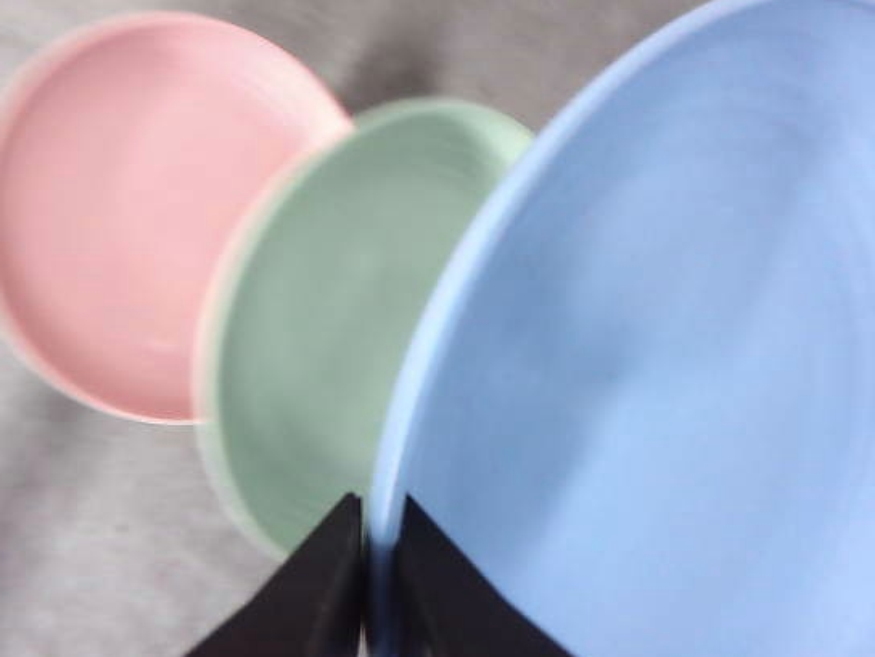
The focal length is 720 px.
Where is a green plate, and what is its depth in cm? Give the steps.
Position in the image: (333, 276)
Opposite edges: (233, 515), (427, 99)
Apparent span = √((427 - 233)² + (515 - 99)²) = 459 px
Physical span ≈ 17.0 cm
Depth = focal length · physical span / apparent span = 720 · 17.0 / 459 = 26.7 cm
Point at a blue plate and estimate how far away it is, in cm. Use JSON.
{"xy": [629, 421], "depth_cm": 16.0}
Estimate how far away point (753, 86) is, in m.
0.146
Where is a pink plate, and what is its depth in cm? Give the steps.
Position in the image: (126, 155)
Opposite edges: (37, 371), (221, 23)
Apparent span = √((221 - 37)² + (371 - 23)²) = 394 px
Physical span ≈ 18.4 cm
Depth = focal length · physical span / apparent span = 720 · 18.4 / 394 = 33.6 cm
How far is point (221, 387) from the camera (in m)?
0.259
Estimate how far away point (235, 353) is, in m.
0.264
